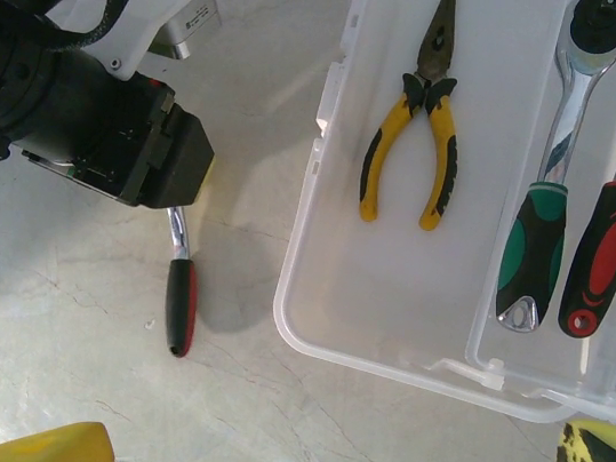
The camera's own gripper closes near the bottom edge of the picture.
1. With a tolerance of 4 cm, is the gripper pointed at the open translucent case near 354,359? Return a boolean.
False
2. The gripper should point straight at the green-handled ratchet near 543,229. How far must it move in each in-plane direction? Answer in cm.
Right by 9.0 cm, up by 0.7 cm
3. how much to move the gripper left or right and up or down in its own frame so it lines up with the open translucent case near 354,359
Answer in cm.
Right by 1.2 cm, down by 6.2 cm
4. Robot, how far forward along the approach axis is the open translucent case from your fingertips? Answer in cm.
Around 11.3 cm
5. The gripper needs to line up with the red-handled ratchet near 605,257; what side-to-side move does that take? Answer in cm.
Right by 11.2 cm
